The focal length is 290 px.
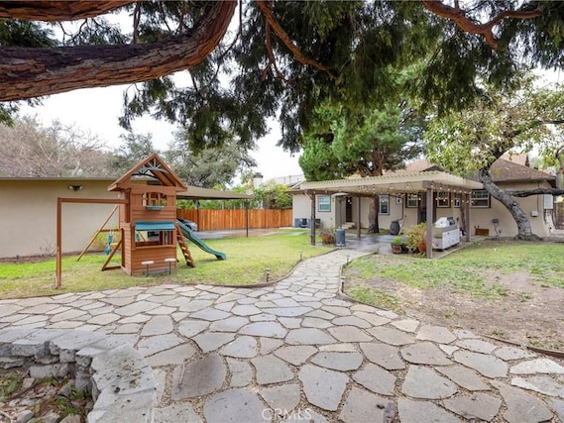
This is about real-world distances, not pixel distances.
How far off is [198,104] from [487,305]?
5302mm

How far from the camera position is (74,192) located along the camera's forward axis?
9992 mm

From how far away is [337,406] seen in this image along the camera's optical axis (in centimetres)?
205

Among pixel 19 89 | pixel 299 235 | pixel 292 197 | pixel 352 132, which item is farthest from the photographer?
pixel 292 197

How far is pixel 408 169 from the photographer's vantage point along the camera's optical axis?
17.7 meters

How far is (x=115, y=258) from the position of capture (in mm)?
8770

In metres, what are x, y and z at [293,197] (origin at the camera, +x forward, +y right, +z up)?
(20.84, 0.89, 1.01)

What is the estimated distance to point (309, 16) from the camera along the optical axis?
285cm

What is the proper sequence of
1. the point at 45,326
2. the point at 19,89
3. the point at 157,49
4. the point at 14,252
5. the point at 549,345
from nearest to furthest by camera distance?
1. the point at 19,89
2. the point at 157,49
3. the point at 549,345
4. the point at 45,326
5. the point at 14,252

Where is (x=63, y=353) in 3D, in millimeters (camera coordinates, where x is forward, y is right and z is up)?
(2738, -1992, -1298)

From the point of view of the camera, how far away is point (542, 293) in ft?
15.2

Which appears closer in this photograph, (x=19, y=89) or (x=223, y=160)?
(x=19, y=89)

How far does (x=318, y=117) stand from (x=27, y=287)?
19.6ft

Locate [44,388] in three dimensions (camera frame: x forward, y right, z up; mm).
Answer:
(2706, -2142, -1601)

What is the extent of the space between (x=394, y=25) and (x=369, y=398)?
12.0ft

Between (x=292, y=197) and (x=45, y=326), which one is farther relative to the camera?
(x=292, y=197)

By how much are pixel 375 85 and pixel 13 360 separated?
15.8 feet

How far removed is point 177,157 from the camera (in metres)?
23.2

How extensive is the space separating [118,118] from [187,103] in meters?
1.19

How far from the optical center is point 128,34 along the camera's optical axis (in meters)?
4.12

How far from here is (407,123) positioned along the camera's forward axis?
41.3 ft

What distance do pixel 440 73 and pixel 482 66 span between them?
1.43 ft
